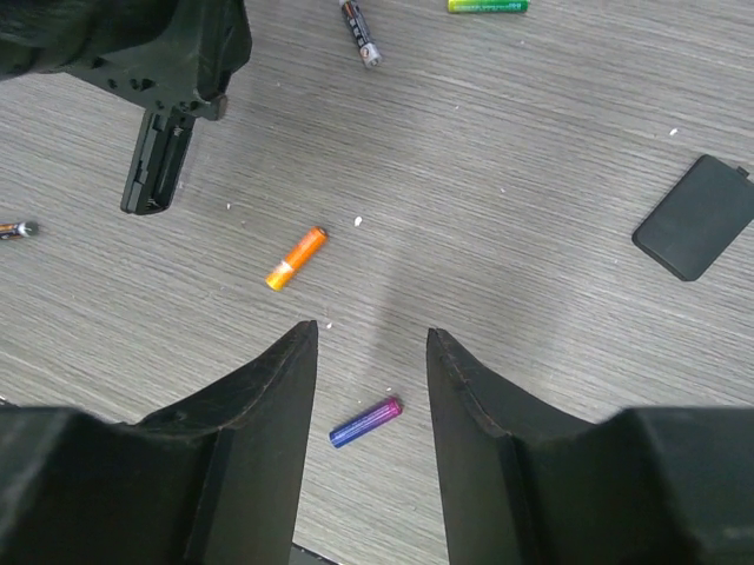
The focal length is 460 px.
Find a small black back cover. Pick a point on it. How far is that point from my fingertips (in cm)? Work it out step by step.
Where the fingertips would meet: at (370, 338), depth ≈ 14.9 cm
Small black back cover: at (702, 214), depth ≈ 23.1 cm
Forward = object depth - fingertip depth = 23.1 - 14.9 = 8.2 cm
Right of the fingertips ≈ 16.7 cm
Down from the fingertips ≈ -5.2 cm
Straight-line distance = √(forward² + right² + down²) = √(8.2² + 16.7² + (-5.2)²) = 19.3 cm
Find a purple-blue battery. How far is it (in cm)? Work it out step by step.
Location: (389, 409)
Edges: (331, 442), (398, 404)
Span in pixels = √((398 - 331)² + (442 - 404)²) = 77 px
Physical span ≈ 4.5 cm
Depth = focal length · physical span / span in pixels = 460 · 4.5 / 77 = 26.9 cm
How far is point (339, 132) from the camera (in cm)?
26.6
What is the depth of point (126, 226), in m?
0.288
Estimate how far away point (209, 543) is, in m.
0.065
